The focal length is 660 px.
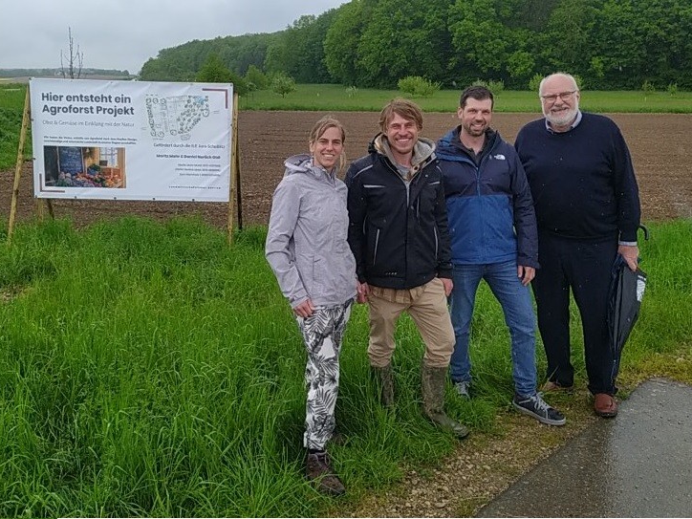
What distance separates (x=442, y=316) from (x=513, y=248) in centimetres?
68

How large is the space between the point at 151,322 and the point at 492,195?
94.5 inches

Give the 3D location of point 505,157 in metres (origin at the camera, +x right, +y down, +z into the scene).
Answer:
(0.94, -0.61, 3.90)

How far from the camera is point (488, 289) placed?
21.8 feet

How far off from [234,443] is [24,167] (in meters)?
16.0

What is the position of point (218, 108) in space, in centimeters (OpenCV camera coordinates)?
(-152, -180, 780)

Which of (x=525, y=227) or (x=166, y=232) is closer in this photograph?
(x=525, y=227)

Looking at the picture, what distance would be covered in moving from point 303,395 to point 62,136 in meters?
5.58

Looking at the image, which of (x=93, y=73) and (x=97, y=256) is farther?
(x=93, y=73)

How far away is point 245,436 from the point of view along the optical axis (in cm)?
337

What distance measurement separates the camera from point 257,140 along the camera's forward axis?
26.5 m

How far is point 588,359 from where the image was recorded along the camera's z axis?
14.5 ft

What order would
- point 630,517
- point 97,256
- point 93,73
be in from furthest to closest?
point 93,73, point 97,256, point 630,517

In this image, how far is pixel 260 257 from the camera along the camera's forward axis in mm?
7183

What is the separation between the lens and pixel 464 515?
3127mm

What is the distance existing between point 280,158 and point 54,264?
14.6m

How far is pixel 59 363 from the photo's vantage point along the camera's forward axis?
377 centimetres

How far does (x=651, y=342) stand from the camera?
535 cm

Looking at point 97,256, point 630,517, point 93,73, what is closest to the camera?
point 630,517

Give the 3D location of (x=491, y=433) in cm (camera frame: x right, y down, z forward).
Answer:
(88, 105, 396)

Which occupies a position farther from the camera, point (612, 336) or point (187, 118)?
point (187, 118)

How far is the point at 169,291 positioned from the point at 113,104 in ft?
9.90

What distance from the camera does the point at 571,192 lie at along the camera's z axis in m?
4.13
